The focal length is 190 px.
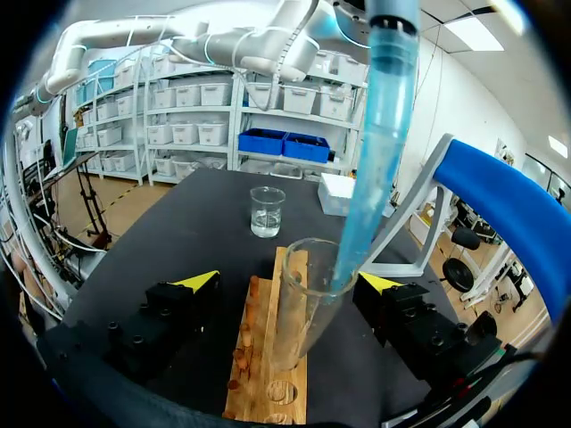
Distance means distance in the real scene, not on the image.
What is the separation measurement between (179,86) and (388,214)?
83.20 inches

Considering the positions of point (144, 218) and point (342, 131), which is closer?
point (144, 218)

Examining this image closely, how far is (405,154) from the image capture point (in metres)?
2.15

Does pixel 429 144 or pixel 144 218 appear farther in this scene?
pixel 429 144

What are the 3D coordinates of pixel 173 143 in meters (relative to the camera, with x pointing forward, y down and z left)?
(1.739, -0.739, 1.305)

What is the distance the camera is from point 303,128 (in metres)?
2.08

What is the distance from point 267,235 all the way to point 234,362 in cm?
24.5

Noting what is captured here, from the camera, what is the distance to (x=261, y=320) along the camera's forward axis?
19.8 centimetres

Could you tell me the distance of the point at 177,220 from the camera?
1.193 feet

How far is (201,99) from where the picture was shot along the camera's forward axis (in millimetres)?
1578

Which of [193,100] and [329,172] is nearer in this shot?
[193,100]

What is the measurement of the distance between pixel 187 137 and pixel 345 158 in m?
1.79

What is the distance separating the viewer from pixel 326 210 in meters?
0.47

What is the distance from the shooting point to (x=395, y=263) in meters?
0.35

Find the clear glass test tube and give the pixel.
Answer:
[304,313]

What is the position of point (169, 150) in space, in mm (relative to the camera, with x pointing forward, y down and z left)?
(2036, -772, 1590)

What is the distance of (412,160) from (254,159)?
7.026 ft

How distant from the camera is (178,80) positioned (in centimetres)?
165.3
